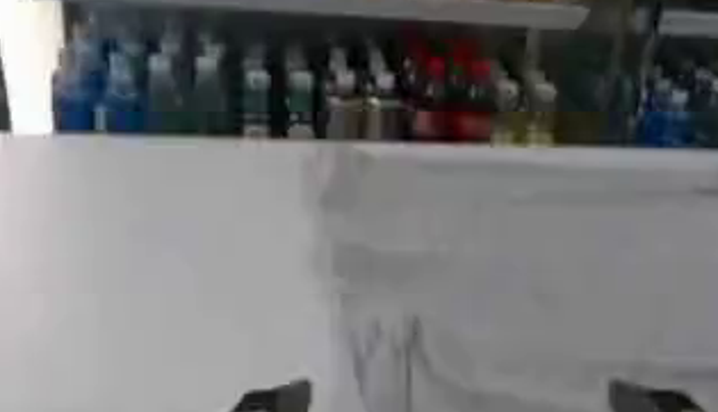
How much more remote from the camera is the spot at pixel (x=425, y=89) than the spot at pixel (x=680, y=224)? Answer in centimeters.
Around 83.6 cm.
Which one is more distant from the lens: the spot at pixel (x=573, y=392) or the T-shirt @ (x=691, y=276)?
The T-shirt @ (x=691, y=276).
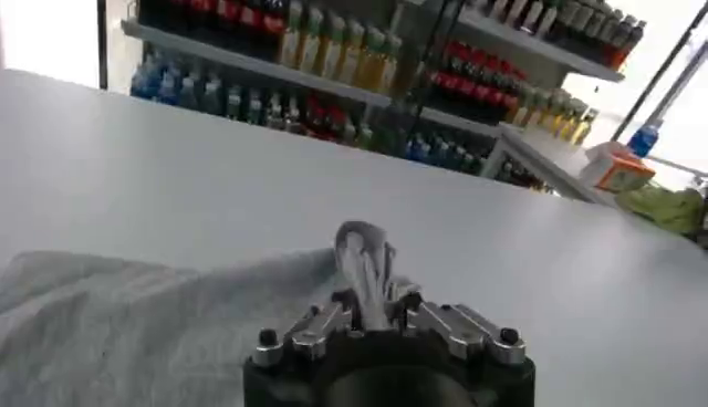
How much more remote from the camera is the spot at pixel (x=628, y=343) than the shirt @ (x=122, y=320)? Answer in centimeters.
Around 17.5 cm.
